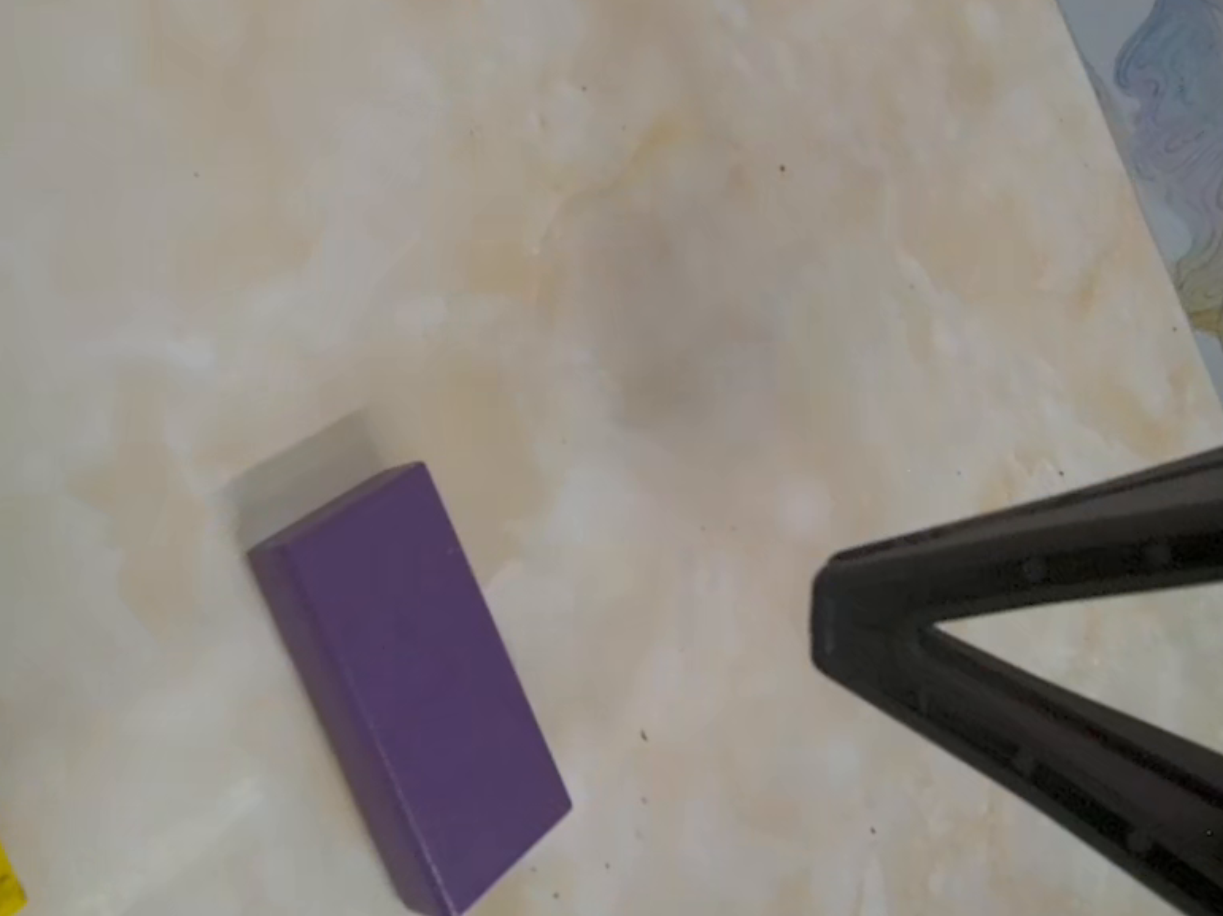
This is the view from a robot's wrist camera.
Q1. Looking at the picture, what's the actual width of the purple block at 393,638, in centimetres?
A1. 3.1cm

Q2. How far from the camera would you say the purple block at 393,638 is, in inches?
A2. 6.4in

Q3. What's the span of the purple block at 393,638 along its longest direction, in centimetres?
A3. 6.1cm

